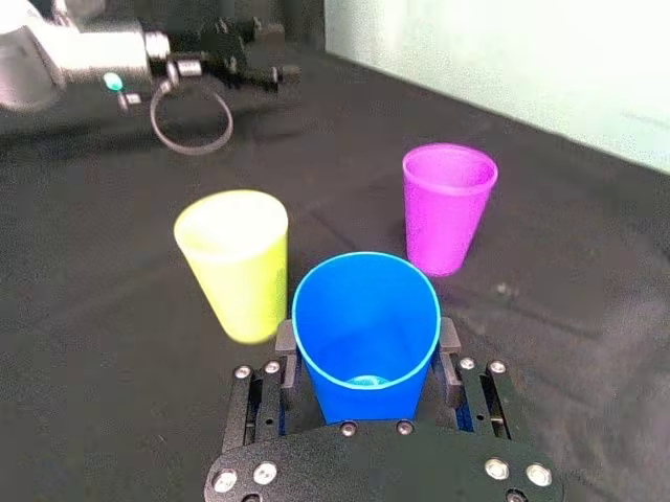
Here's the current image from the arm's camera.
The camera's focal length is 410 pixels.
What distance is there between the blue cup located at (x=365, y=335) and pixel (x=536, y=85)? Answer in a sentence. In the real scene, the blue cup located at (x=365, y=335) and pixel (x=536, y=85) are separated by 0.758 meters, point to point.
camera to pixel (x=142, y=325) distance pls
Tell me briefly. The depth at pixel (x=142, y=325) is 0.287 meters.
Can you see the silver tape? No
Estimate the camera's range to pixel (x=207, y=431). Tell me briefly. Along the camera's viewing axis, pixel (x=207, y=431) is 0.228 meters out.
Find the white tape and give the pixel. This photo doesn't show any white tape.
